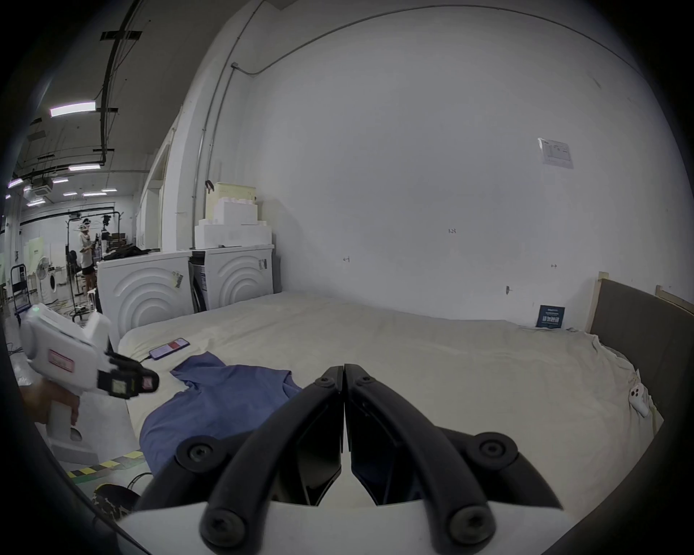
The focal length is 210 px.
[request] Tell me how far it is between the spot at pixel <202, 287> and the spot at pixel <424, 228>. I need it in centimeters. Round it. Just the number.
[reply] 136
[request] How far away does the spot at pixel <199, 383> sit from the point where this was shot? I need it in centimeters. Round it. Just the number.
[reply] 42
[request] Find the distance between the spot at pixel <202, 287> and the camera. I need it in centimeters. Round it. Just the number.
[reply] 106
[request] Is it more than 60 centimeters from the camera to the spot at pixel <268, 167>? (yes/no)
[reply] Yes.
